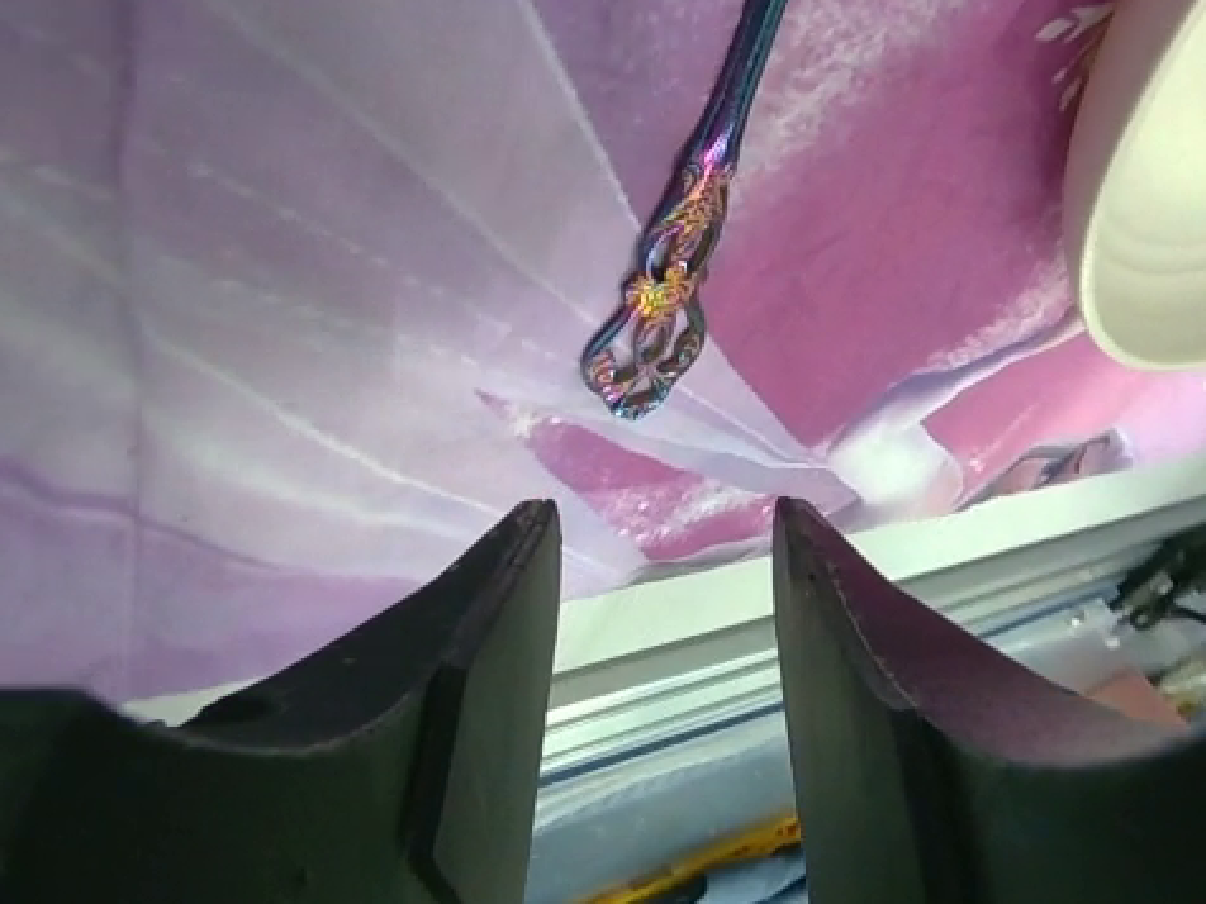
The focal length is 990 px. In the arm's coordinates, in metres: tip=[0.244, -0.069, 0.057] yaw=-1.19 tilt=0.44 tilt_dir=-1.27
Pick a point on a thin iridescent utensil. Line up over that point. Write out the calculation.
Thin iridescent utensil: pixel (629, 368)
Spot straight below the gripper: (561, 333)
Gap right in the picture ≈ 0.013 m
Gap up in the picture ≈ -0.017 m
Picture right, in the arm's axes = (cos(yaw), sin(yaw)) = (cos(-1.19), sin(-1.19)) = (0.372, -0.928)
Picture up, in the arm's axes = (-sin(yaw), cos(yaw)) = (0.928, 0.372)
Move = gap right · picture right + gap up · picture up = 0.013 · (0.372, -0.928) + (-0.017) · (0.928, 0.372) = (-0.011, -0.018) m
Target = tip + move = (0.244, -0.069) + (-0.011, -0.018) = (0.233, -0.087) m
Distance to move = √((-0.011)² + (-0.018)²) = 0.021 m
Lined up already (within 0.02 m)? 0.021 ≥ 0.02, so no
